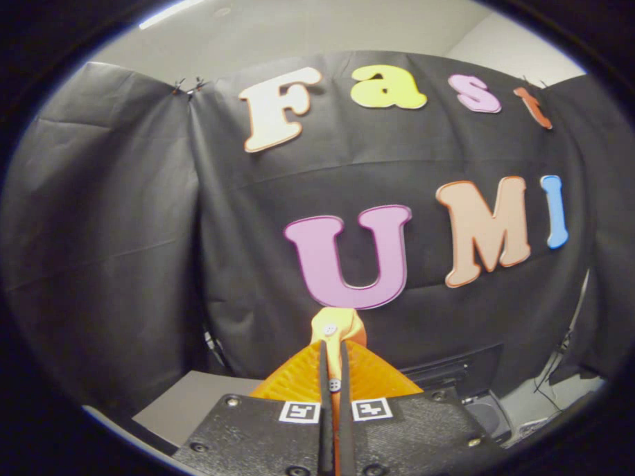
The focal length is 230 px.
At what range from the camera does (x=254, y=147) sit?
20.64 inches

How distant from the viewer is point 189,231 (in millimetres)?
484

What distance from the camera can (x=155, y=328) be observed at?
0.366m

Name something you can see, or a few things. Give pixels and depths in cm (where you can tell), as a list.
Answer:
- dark machine (462, 373): 51.0 cm
- orange-yellow garment (337, 332)

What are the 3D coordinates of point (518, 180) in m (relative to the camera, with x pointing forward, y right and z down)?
(0.444, 0.574, -0.204)

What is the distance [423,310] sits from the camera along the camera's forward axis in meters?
0.519

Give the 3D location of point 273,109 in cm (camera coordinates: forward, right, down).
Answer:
(50.7, -12.4, -39.5)

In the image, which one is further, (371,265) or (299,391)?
(371,265)

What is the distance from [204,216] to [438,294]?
0.636m

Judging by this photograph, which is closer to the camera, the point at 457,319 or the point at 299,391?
the point at 299,391

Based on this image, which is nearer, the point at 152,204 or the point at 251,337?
the point at 152,204

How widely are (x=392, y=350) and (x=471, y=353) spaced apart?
0.943 feet

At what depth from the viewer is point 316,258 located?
540mm

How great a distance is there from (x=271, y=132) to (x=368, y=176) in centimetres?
27.8

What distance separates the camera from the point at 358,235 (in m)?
0.522

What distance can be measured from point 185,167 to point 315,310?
21.39 inches

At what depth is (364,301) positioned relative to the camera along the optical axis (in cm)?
53.5

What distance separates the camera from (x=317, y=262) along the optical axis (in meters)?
0.540
